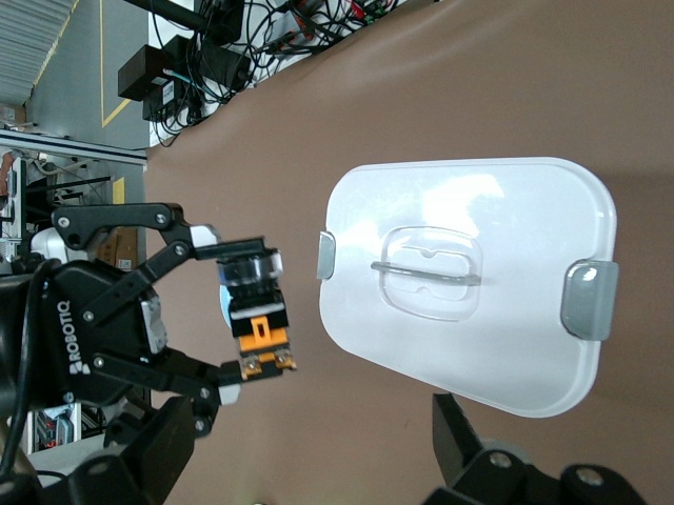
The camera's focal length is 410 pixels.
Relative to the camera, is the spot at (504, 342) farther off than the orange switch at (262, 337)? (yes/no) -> yes
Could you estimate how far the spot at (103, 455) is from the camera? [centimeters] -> I'd say 10.8cm.
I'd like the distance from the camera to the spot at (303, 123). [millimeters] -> I'd estimate 814mm.
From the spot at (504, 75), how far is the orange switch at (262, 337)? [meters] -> 0.506m
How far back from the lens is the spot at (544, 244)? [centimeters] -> Roughly 35.5cm from the viewpoint.
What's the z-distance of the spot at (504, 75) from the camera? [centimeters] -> Close to 53.5cm.
